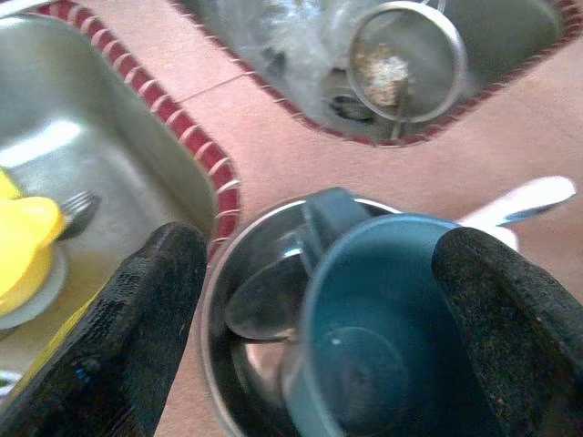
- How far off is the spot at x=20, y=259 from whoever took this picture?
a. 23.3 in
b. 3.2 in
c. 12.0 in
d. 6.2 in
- c.
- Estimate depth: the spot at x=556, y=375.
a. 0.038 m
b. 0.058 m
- b.
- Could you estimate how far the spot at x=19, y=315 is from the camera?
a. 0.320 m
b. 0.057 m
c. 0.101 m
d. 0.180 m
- a.
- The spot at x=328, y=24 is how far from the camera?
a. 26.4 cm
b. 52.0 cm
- b.
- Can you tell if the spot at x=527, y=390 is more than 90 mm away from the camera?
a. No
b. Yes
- a.
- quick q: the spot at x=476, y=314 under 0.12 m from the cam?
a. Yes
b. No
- a.
